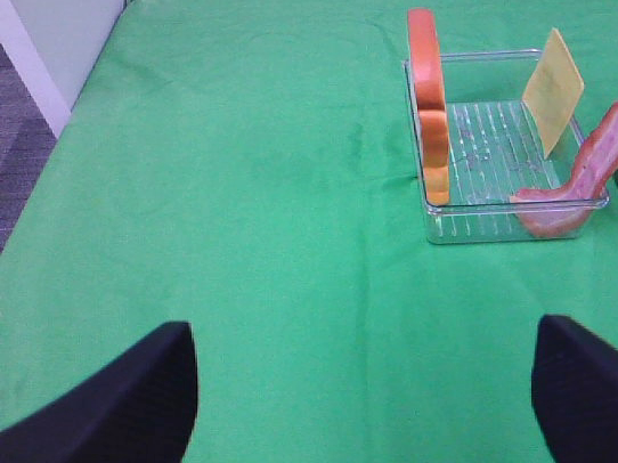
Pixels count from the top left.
The Euclidean distance from the gripper fingertips to the yellow cheese slice @ <553, 89> is forty-two centimetres.
